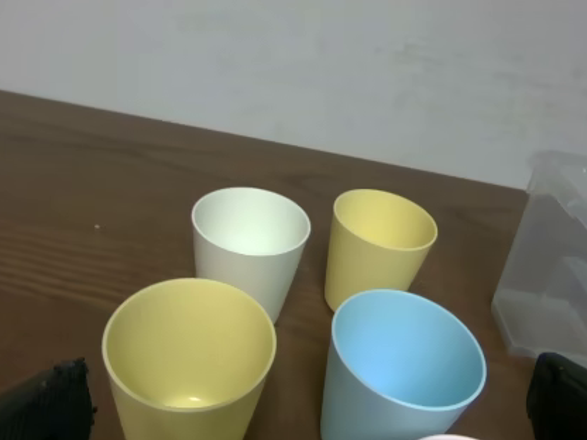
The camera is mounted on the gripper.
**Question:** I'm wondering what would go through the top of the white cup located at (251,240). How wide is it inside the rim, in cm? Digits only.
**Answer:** 7

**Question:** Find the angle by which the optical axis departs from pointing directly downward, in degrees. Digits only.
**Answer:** 57

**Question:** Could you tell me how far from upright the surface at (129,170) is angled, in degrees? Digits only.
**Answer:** 90

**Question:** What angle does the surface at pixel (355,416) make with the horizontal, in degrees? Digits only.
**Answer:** 85

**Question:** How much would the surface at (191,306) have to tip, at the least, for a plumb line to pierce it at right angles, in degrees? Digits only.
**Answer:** 77

